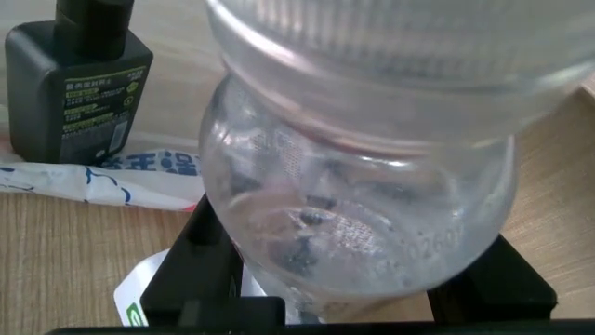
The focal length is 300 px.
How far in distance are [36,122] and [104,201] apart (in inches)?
2.29

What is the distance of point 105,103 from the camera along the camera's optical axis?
19.1 cm

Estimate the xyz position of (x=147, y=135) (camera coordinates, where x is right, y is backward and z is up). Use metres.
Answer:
(-0.135, -0.274, 0.028)

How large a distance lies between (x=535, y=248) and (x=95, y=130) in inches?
17.77

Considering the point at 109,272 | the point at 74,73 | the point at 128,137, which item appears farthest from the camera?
the point at 128,137

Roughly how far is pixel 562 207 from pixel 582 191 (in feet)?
0.082

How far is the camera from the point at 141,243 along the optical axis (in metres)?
0.221

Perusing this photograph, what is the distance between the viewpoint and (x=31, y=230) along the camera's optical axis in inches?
7.44

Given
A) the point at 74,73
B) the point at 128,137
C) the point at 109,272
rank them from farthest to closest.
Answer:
the point at 128,137 → the point at 109,272 → the point at 74,73

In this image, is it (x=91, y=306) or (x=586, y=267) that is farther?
(x=586, y=267)

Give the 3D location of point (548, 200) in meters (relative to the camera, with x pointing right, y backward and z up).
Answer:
(0.279, -0.332, -0.038)

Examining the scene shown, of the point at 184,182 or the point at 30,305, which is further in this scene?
the point at 184,182

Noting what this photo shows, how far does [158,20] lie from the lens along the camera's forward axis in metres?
0.270

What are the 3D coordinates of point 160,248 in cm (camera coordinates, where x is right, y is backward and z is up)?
(-10.2, -22.6, -6.2)

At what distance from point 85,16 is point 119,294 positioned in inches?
6.19

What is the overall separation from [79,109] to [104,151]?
0.060 metres

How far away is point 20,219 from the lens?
7.45 inches

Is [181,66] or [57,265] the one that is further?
[181,66]

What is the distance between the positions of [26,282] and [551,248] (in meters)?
0.470

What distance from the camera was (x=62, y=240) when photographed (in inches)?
7.67

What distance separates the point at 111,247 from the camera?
20.8cm

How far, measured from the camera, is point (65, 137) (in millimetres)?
186

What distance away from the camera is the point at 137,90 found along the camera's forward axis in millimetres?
207
